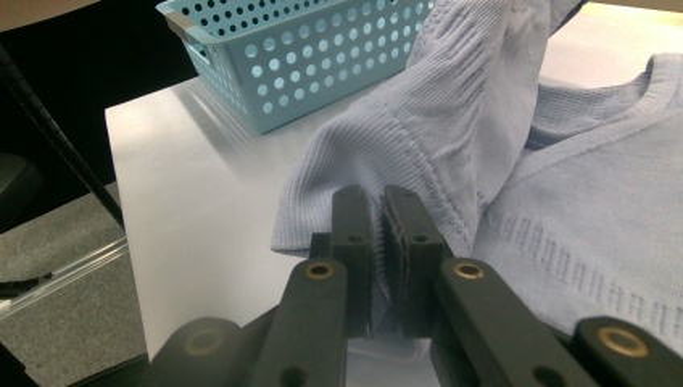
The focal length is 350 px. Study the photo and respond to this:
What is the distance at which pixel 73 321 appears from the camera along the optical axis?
3.533ft

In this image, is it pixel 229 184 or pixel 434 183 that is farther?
pixel 229 184

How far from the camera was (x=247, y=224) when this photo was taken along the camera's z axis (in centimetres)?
22.4

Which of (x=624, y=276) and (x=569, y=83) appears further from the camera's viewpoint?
(x=569, y=83)

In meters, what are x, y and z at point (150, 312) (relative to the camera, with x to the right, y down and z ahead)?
(-0.104, 0.065, 0.190)

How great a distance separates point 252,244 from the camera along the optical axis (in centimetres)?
21.2

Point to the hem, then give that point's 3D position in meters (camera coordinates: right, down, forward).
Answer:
(314, 200), at (-0.009, 0.003, 0.124)

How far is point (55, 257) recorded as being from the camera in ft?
4.29

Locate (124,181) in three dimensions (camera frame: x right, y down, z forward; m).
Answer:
(-0.176, -0.009, 0.284)

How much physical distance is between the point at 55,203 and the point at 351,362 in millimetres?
1619

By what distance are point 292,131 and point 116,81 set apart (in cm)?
115.0

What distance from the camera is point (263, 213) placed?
0.23 meters

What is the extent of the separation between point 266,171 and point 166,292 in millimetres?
106

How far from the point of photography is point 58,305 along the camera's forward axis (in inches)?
44.61

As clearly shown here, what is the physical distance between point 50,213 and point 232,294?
179.8 cm

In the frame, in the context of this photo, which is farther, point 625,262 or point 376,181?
point 625,262

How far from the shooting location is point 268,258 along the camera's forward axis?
0.20 metres

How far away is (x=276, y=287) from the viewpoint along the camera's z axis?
0.19 m
